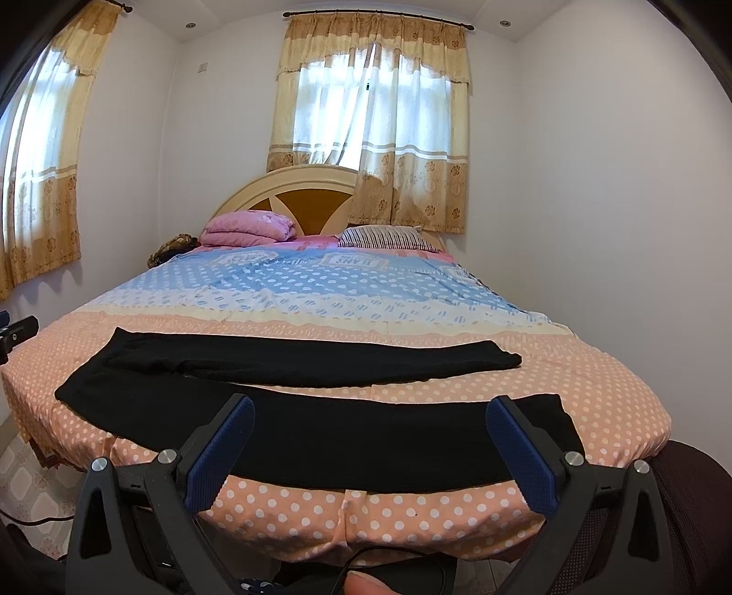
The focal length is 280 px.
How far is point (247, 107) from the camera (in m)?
1.609
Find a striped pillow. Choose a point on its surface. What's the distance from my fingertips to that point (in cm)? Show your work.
Where the fingertips would meet: at (371, 392), depth ≈ 12.9 cm
Striped pillow: at (364, 236), depth ≈ 171.4 cm
Forward = object depth - fingertip depth = 171.4 - 12.9 = 158.5 cm
Right of the fingertips ≈ -2.5 cm
Down from the fingertips ≈ -53.0 cm
Straight-line distance = √(forward² + right² + down²) = √(158.5² + (-2.5)² + (-53.0)²) = 167.1 cm
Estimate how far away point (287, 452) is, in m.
0.284
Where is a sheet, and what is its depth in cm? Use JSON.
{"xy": [293, 290], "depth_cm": 85.7}
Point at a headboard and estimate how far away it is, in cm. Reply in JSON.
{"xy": [314, 195], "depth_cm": 189.4}
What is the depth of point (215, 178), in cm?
182.6
